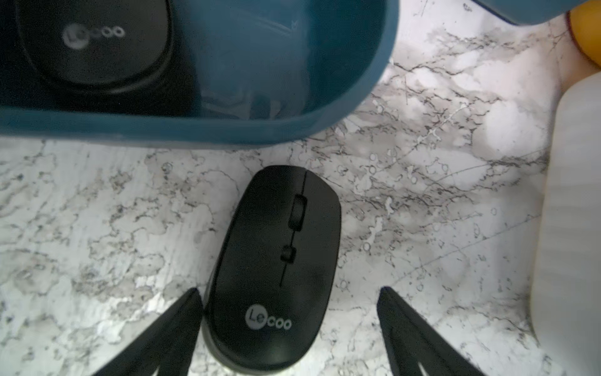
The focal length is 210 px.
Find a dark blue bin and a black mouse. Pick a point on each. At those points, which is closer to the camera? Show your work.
Dark blue bin: at (293, 59), depth ≈ 13.2 cm
Black mouse: at (270, 285), depth ≈ 10.1 cm
Depths: 10.1 < 13.2
Answer: black mouse
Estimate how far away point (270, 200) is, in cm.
11.1
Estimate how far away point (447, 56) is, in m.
0.166
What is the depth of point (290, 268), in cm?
10.5
